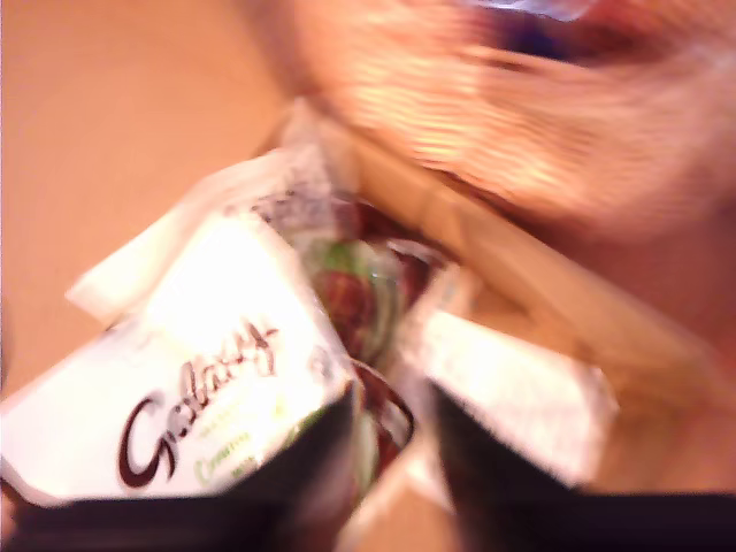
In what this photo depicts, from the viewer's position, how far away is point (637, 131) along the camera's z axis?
0.207 meters

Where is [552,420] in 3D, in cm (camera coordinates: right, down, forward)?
(8.3, 6.5, 24.5)

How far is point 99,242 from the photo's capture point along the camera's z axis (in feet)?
0.726

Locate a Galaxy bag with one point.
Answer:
[220,368]

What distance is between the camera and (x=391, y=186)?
0.236 meters

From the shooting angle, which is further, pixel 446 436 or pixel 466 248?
pixel 466 248

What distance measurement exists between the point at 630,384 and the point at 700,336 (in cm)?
4.5

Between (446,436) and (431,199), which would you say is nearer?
(446,436)

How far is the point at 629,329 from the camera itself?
0.733 feet

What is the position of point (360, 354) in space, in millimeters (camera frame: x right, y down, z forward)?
(-7, 33, 236)

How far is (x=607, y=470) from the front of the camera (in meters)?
0.241

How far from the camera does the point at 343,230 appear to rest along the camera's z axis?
0.249 metres

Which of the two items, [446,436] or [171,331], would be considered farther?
[171,331]

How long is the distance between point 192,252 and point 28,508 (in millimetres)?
110

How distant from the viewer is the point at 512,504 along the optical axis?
67 mm

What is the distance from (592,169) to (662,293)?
8.6 cm

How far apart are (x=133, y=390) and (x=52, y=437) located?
33 mm

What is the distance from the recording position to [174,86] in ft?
0.797
